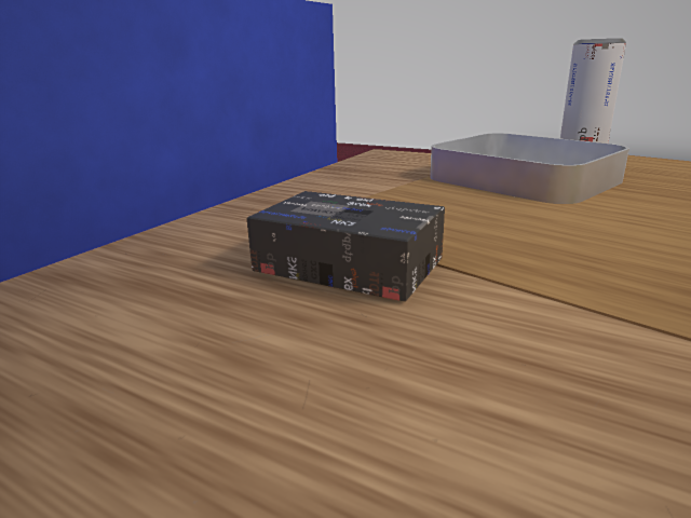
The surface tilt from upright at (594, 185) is 0°.
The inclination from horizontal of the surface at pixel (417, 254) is 90°.
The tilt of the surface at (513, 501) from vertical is 90°.
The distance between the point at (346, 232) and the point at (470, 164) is 256 mm.
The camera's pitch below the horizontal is 22°.
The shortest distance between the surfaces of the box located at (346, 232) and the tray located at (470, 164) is 167 mm.
